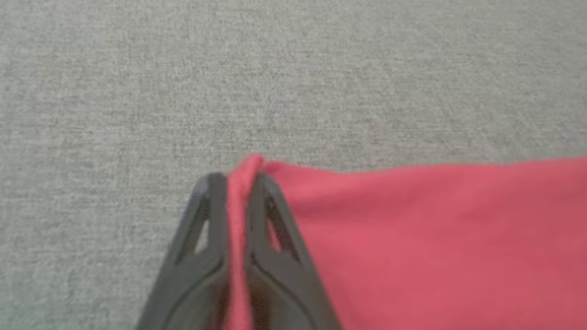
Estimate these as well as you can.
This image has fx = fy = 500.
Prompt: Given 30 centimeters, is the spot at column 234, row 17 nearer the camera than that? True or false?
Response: true

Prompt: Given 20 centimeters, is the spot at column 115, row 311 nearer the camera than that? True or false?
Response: true

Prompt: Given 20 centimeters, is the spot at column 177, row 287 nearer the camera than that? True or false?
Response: true

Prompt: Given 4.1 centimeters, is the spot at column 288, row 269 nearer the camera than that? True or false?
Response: false

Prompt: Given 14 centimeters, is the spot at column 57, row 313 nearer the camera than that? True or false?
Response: true

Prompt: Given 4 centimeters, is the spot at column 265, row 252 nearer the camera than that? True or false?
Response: false

